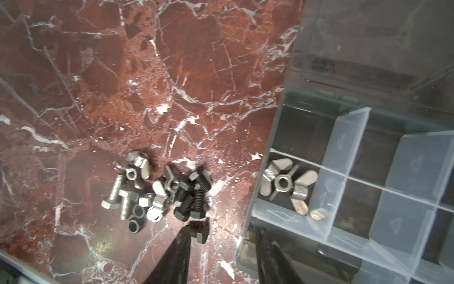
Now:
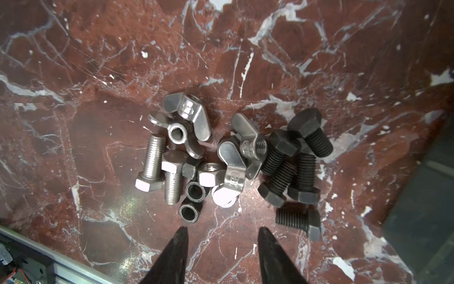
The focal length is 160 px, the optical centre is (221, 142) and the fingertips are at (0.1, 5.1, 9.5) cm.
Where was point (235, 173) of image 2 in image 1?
[159, 198]
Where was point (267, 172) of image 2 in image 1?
[179, 200]
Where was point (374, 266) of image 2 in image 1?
[243, 266]
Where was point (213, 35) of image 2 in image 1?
[157, 124]
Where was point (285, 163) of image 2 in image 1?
[188, 195]
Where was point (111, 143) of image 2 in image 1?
[92, 176]
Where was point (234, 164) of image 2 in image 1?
[160, 194]
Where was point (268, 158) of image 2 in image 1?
[178, 192]
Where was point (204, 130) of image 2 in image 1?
[146, 173]
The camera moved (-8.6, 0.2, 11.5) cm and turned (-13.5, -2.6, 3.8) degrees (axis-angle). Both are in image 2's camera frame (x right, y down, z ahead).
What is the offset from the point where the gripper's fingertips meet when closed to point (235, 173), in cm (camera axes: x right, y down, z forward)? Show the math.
Match in image 1: (159, 198)
Lens distortion: small
With the camera's turn undone = (159, 198) rotated by (13.5, 2.6, -3.8) degrees = (173, 161)
Parallax in x = 173 - 235 = -62 px
Pixels from centre = 173 - 221 = -48 px
Depth = (focal length × move right - pixels from centre × move ahead) / parallax = (160 × (-8.6) - (-48) × 11.5) / (-62) = (-1376 - (-552)) / (-62) = -824 / (-62) = 13.3 cm
Right of the camera ≈ 1.1 cm
Down from the camera ≈ 2.4 cm
Offset = (right, down, depth) - fingertips = (1.1, 2.4, 13.3) - (0.1, 5.1, 9.5) = (1.0, -2.7, 3.8) cm
Between the fingers? no
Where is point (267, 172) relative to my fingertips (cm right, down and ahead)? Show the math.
Match in image 1: (179, 200)
Lens distortion: small
With the camera's turn undone = (179, 200) rotated by (13.5, 2.6, -3.8) degrees = (191, 162)
Parallax in x = 191 - 267 = -76 px
Pixels from centre = 191 - 221 = -30 px
Depth = (focal length × move right - pixels from centre × move ahead) / parallax = (160 × (-8.6) - (-30) × 11.5) / (-76) = (-1376 - (-345)) / (-76) = -1031 / (-76) = 13.6 cm
Right of the camera ≈ 3.9 cm
Down from the camera ≈ 2.4 cm
Offset = (right, down, depth) - fingertips = (3.9, 2.4, 13.6) - (0.1, 5.1, 9.5) = (3.8, -2.7, 4.1) cm
Between the fingers? no
